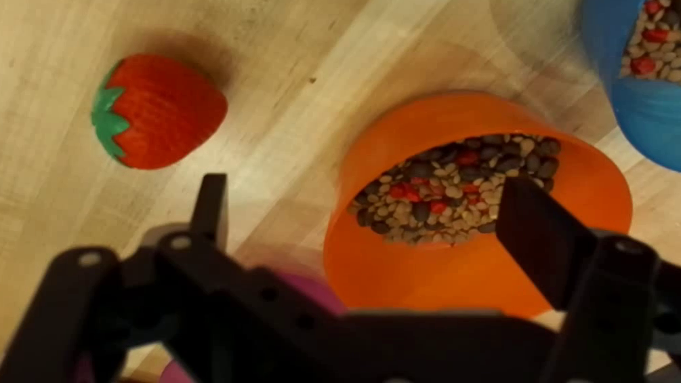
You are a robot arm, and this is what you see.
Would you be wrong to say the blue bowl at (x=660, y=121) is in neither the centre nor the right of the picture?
yes

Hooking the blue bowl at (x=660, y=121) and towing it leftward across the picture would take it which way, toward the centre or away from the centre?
toward the centre

